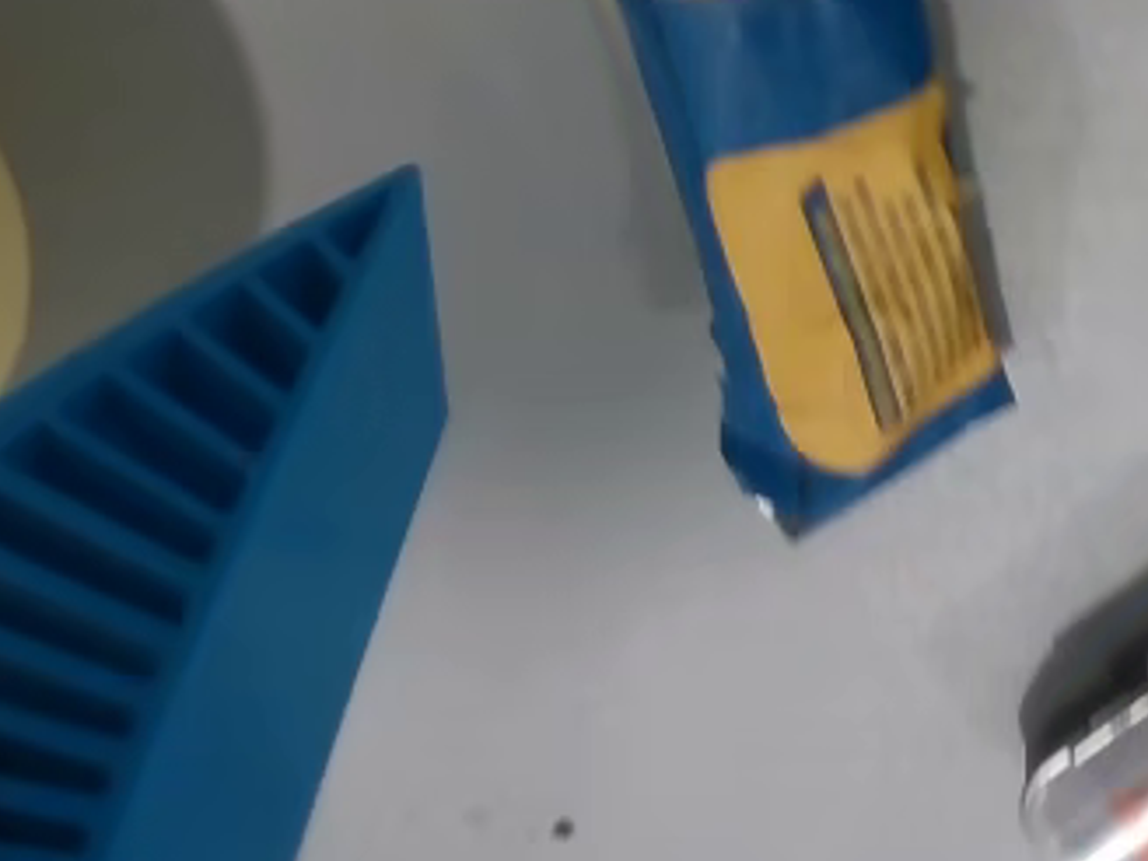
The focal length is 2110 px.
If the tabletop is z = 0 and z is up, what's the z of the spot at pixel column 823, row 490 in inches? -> 1.1 in.
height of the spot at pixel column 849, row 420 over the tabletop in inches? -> 1.1 in.
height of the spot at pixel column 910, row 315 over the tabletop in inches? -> 1.1 in.
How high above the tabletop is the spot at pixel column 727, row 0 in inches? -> 1.1 in.
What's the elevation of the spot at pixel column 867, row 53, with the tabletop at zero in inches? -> 1.1 in.
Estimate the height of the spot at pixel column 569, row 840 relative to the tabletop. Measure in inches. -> 0.0 in.
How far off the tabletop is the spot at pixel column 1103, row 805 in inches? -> 0.7 in.
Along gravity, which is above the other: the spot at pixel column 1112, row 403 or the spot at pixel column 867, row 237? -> The spot at pixel column 867, row 237.
